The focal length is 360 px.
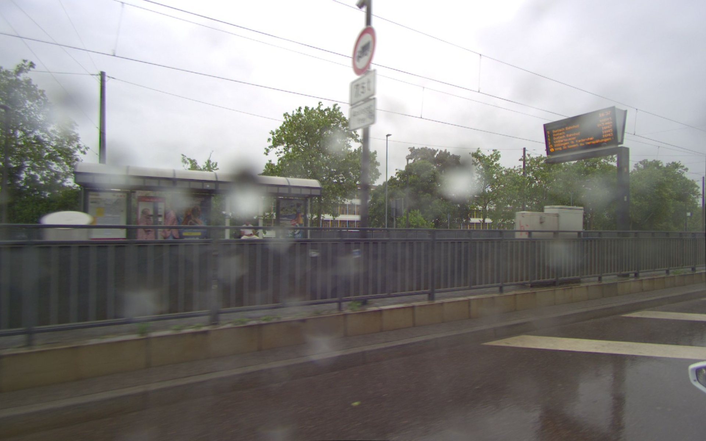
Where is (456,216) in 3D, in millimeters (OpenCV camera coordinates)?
(13454, -902, 48267)

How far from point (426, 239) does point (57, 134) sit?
2475 centimetres

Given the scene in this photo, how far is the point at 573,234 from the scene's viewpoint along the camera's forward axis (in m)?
6.76

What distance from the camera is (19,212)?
2204cm

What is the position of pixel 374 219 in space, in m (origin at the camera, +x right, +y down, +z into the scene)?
(2.35, -0.47, 44.09)

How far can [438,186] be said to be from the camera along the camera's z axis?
145ft

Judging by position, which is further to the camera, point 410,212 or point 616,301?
point 410,212

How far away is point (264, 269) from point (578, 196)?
57.4 meters

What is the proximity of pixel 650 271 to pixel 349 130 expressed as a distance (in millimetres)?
7929

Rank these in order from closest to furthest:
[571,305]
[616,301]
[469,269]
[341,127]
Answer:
[341,127] < [469,269] < [571,305] < [616,301]

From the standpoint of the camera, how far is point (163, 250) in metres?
12.9

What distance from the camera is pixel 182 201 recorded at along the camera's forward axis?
558 inches

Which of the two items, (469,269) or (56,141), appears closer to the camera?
(469,269)

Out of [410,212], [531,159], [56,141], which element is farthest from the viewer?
[531,159]

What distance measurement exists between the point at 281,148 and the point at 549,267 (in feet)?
86.9

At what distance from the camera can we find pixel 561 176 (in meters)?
46.2

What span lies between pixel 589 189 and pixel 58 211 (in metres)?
59.4

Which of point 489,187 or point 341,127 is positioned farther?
point 489,187

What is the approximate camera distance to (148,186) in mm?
13655

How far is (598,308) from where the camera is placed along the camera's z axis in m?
6.11

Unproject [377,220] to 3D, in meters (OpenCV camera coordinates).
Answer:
(2.65, -0.32, 44.19)

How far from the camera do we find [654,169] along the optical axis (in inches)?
2299

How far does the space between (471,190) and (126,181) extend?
1490 inches
